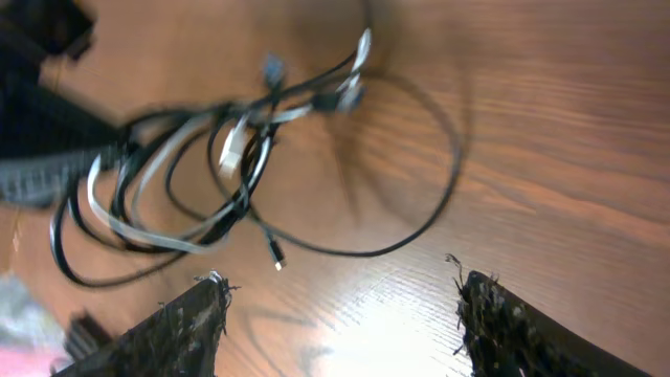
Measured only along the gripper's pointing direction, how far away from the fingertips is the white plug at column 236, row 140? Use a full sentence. Looking down the gripper's axis, the fingertips are behind the white plug at column 236, row 140 by 0.111 meters.
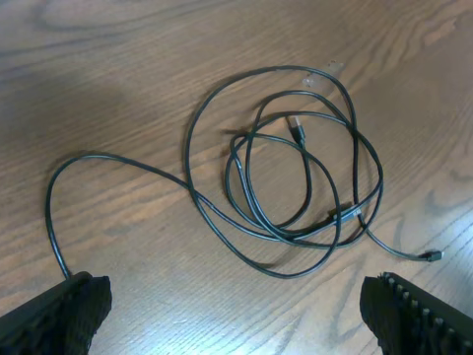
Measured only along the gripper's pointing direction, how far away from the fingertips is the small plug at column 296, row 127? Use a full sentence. Looking down the gripper's axis, the fingertips are behind the small plug at column 296, row 127 by 0.317 meters.
